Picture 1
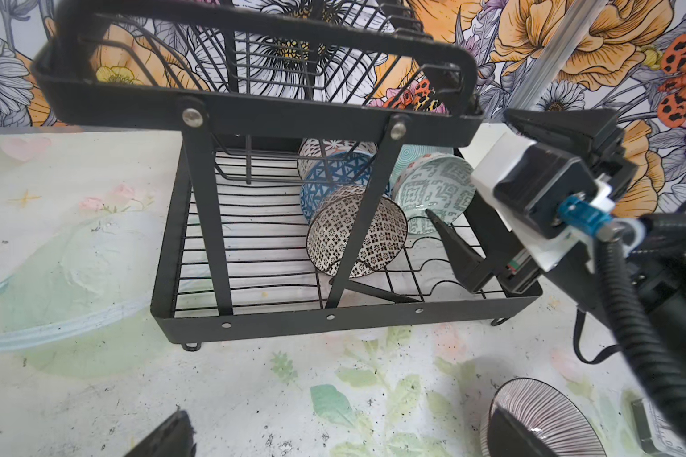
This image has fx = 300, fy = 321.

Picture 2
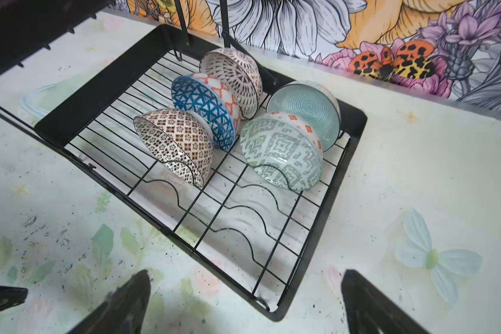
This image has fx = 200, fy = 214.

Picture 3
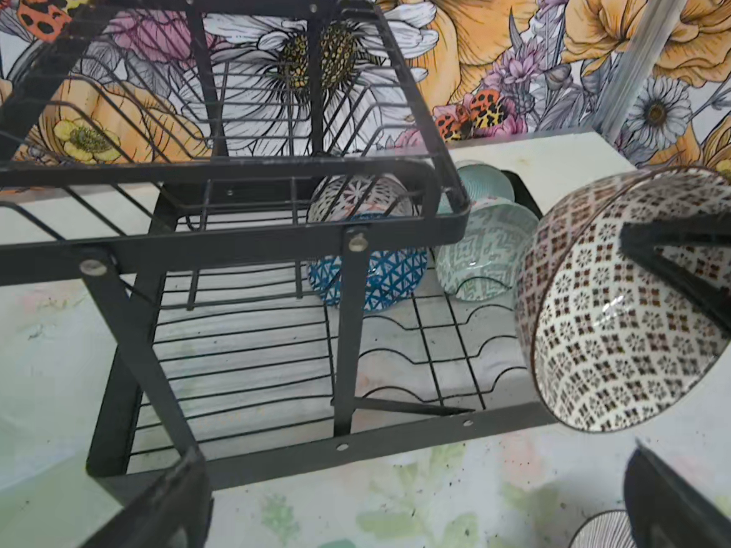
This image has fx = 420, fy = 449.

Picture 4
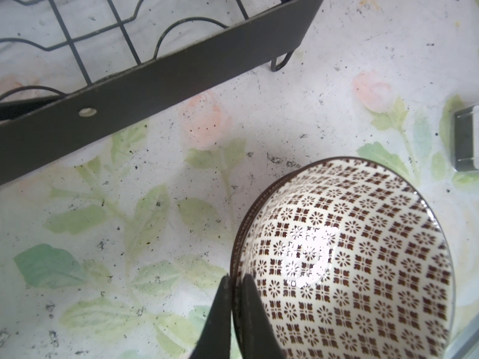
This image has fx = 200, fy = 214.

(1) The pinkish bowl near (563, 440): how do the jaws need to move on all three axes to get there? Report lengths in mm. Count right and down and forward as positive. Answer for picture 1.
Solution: (219, 193, 123)
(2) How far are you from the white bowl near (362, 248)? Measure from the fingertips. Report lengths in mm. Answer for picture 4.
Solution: 95
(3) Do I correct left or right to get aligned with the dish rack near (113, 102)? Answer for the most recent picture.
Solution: left
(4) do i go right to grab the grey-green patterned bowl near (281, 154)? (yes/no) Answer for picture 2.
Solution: yes
